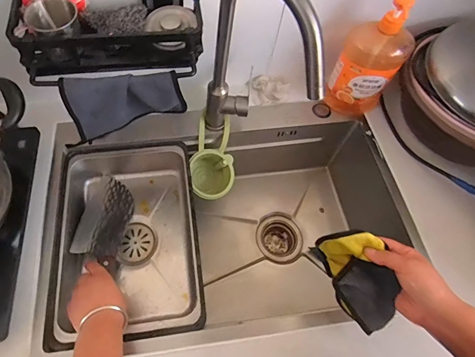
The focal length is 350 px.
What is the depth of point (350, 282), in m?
0.479
